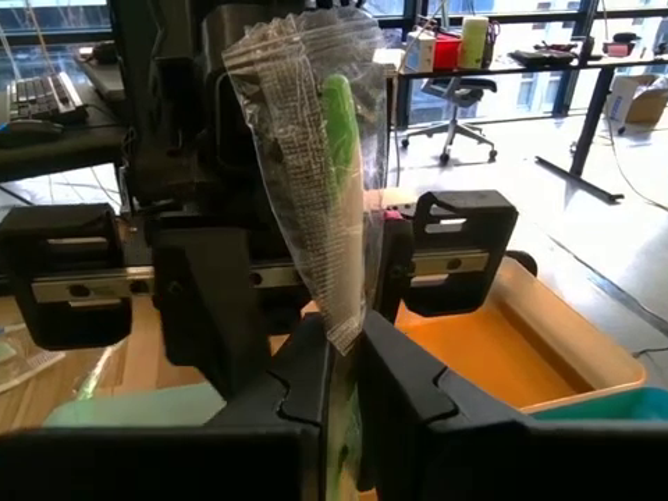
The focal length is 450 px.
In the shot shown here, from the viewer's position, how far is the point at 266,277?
16.0cm

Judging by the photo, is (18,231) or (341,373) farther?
(18,231)

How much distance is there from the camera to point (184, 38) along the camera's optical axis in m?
0.186

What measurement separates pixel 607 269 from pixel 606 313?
1.188 ft

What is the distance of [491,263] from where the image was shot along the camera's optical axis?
0.607 ft

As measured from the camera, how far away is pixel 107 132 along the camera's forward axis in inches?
34.25

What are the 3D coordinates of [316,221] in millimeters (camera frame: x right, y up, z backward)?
(-4, 6, -100)

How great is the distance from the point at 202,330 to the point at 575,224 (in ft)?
8.910

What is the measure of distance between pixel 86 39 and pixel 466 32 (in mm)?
2534

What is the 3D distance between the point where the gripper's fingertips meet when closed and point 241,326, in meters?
0.029

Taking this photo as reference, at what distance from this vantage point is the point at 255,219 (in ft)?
0.542

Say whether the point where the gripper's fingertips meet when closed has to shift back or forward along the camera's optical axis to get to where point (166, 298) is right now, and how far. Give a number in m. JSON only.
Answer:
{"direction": "forward", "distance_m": 0.029}

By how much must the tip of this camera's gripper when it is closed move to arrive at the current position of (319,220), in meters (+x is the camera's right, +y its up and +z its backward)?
(-0.006, 0.025, 0.010)

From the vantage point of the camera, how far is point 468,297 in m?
0.190

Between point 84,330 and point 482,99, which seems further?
point 482,99

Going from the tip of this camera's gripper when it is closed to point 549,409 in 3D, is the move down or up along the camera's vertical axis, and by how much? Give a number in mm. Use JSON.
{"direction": "down", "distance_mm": 92}

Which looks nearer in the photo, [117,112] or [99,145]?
[99,145]

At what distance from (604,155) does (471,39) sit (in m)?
1.857

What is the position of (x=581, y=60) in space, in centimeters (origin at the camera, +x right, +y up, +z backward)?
(122.4, 94.5, -231.6)

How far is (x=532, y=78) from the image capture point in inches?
143.81

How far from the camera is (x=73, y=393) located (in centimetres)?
39.5

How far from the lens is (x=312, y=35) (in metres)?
0.100

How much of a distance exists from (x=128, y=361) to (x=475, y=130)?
3380 millimetres

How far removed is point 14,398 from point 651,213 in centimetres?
303.6

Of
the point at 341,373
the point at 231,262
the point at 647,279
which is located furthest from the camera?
the point at 647,279

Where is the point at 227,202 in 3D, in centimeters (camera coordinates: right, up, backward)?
(-4.0, 1.8, -16.5)

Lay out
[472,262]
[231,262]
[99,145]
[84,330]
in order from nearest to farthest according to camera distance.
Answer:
1. [231,262]
2. [84,330]
3. [472,262]
4. [99,145]
